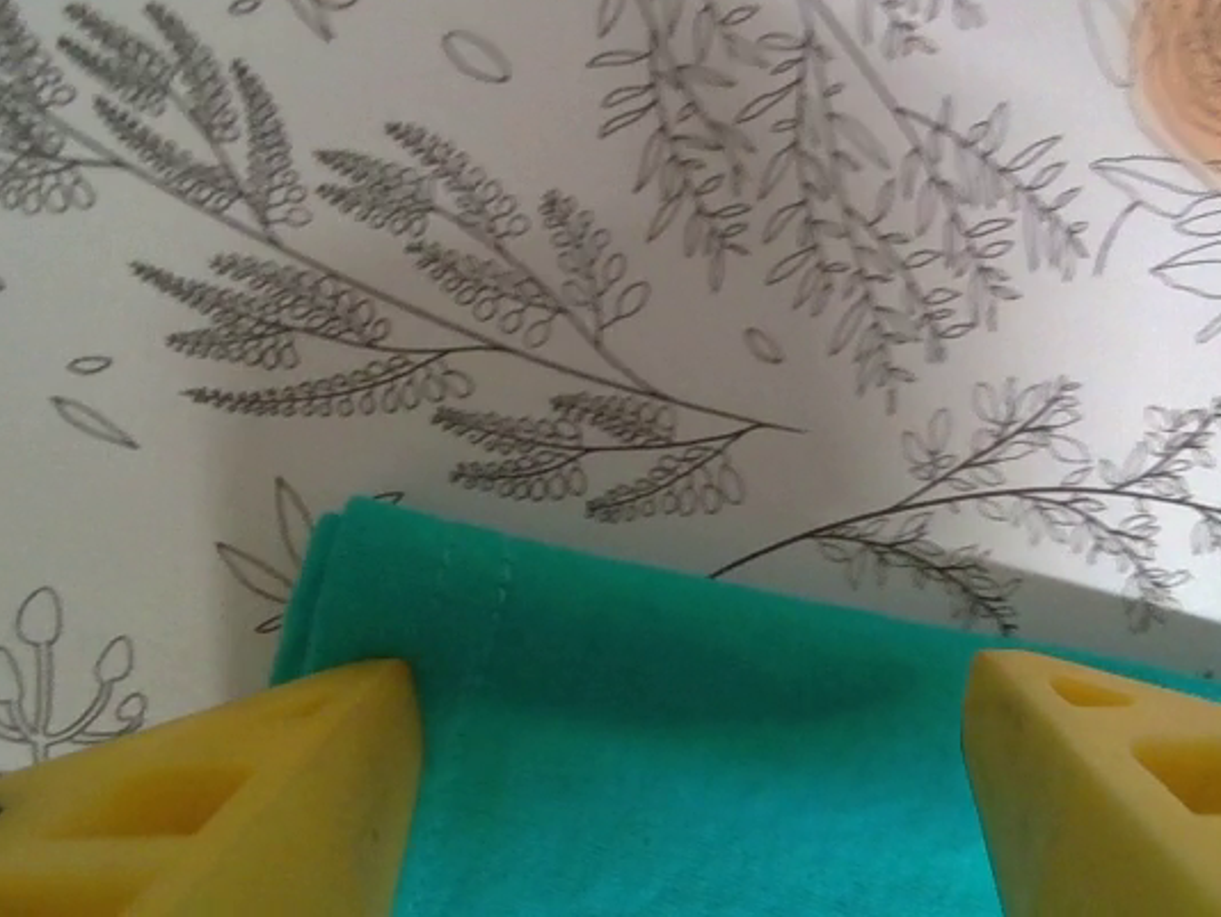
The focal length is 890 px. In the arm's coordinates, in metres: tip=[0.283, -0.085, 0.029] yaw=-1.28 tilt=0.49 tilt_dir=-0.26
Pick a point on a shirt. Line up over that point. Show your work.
Shirt: at (691, 737)
Spot straight below the gripper: (670, 664)
Offset right in the picture ≈ 0.002 m
Offset up in the picture ≈ -0.009 m
Picture right, in the arm's axes = (cos(yaw), sin(yaw)) = (cos(-1.28), sin(-1.28)) = (0.287, -0.958)
Picture up, in the arm's axes = (-sin(yaw), cos(yaw)) = (0.958, 0.287)
Move = offset right · picture right + offset up · picture up = 0.002 · (0.287, -0.958) + (-0.009) · (0.958, 0.287) = (-0.008, -0.004) m
Goal = tip + move = (0.283, -0.085) + (-0.008, -0.004) = (0.275, -0.089) m
Distance to move = √((-0.008)² + (-0.004)²) = 0.009 m
Lined up before the move (within 0.02 m)? 0.009 < 0.02, so yes
